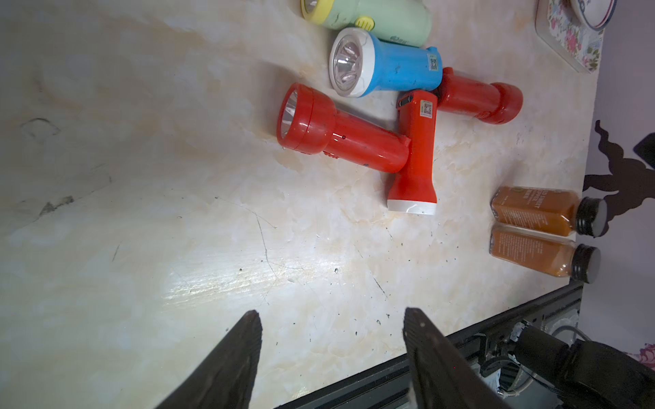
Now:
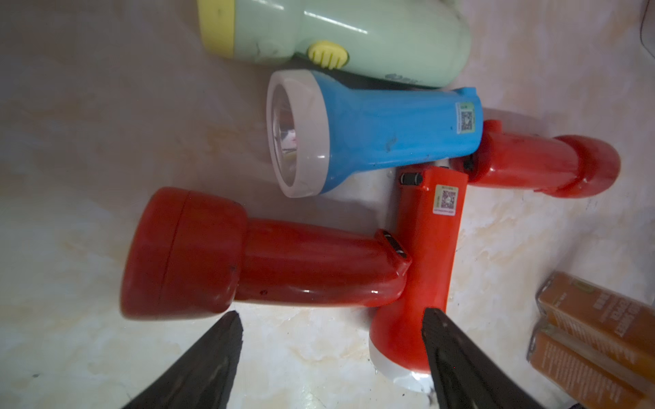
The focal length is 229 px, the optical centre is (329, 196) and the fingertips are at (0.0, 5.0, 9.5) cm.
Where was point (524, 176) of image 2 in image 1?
[467, 102]
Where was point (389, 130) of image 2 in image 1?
[396, 63]
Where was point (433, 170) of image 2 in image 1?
[418, 91]
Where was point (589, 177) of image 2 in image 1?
[505, 106]
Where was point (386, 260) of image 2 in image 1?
[397, 141]
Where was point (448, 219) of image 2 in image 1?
[428, 120]
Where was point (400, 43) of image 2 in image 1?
[398, 18]
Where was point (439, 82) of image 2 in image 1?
[417, 43]
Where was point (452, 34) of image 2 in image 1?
[423, 16]
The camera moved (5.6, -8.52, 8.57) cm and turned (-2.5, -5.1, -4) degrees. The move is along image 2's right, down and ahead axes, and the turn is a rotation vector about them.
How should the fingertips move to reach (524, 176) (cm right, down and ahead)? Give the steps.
In image 1: (467, 102)
Lens distortion: small, but non-square pixels can throw off triangulation
Depth by eye ≈ 14.7 cm
Right of the camera = (x - centre x) · depth / focal length = (524 - 329) · 14.7 / 229 = 12.5 cm
Down from the camera = (y - centre y) · depth / focal length = (176 - 196) · 14.7 / 229 = -1.3 cm
From the fingertips = (right, down, depth) - fingertips = (12.5, -1.3, 14.7) - (0.0, 5.0, 9.5) = (12.5, -6.3, 5.2) cm
Between the fingers? no
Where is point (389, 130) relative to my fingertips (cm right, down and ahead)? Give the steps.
In image 1: (396, 63)
Lens distortion: small, but non-square pixels can throw off triangulation
Depth by eye ≈ 10.0 cm
Right of the camera ≈ 2.6 cm
Down from the camera ≈ -2.7 cm
From the fingertips = (right, down, depth) - fingertips = (2.6, -2.7, 10.0) - (0.0, 5.0, 9.5) = (2.6, -7.7, 0.5) cm
Between the fingers? no
